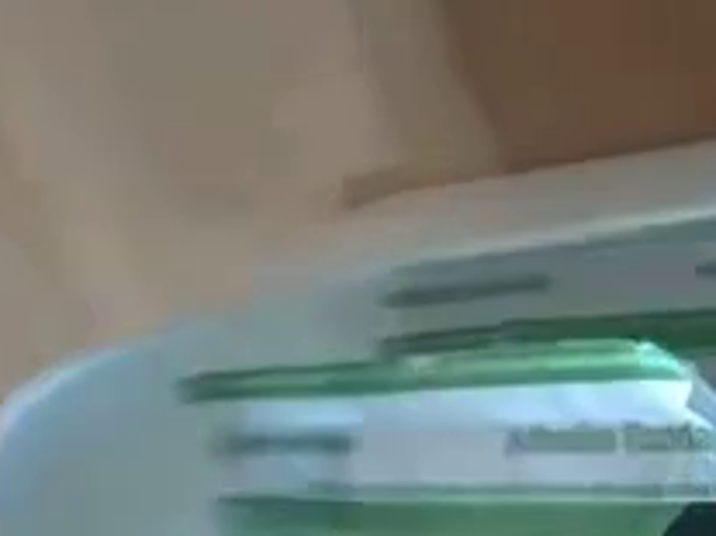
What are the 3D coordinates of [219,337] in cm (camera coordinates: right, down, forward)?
(-2.3, 1.3, 21.4)

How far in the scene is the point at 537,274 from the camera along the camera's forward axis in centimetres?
18.9

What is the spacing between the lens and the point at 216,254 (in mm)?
209

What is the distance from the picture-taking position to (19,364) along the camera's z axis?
0.229m

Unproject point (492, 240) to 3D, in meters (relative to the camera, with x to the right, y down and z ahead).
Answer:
(0.022, -0.004, 0.182)

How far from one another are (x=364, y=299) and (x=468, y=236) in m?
0.025

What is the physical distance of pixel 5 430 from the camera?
0.765ft

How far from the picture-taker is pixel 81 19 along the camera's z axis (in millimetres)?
205

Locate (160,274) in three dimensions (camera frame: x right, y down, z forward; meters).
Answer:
(-0.033, 0.002, 0.214)

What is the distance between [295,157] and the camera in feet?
0.655

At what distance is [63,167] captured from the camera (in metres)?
0.214

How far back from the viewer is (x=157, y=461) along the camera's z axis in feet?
0.747

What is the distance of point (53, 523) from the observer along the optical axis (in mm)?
237
